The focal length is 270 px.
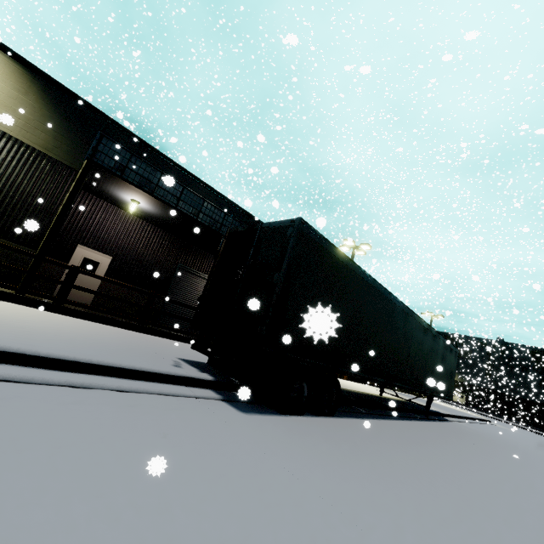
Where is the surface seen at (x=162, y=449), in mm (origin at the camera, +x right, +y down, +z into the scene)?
(-1089, 1768, 2713)

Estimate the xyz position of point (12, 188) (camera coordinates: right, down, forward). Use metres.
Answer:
(-9.18, -2.96, 9.62)

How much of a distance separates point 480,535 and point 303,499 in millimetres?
2115

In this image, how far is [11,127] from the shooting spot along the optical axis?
957 cm

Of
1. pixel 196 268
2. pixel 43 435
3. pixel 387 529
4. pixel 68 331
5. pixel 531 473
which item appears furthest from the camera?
pixel 196 268

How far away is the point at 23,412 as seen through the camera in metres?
2.62

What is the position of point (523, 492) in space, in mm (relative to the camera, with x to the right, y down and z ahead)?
(4805, 4219, 5203)

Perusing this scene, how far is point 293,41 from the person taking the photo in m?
3.33

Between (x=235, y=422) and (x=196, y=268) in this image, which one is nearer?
(x=235, y=422)

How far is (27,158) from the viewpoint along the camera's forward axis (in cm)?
988

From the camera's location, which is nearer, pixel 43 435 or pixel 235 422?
pixel 43 435

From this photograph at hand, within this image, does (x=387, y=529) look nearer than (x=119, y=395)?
Yes

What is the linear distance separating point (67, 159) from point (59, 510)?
12669 mm

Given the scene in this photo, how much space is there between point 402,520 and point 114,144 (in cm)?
1465

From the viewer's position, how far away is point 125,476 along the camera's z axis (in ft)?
7.02

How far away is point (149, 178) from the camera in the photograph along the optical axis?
12836mm

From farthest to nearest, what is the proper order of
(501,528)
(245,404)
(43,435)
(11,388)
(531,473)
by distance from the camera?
1. (531,473)
2. (245,404)
3. (501,528)
4. (11,388)
5. (43,435)

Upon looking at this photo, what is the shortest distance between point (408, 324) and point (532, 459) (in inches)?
269

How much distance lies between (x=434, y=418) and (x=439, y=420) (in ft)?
2.95

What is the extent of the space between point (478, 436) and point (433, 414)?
7.71ft

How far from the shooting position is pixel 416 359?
1082 centimetres

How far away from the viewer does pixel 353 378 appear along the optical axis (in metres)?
21.6

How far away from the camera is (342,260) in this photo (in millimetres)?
6801
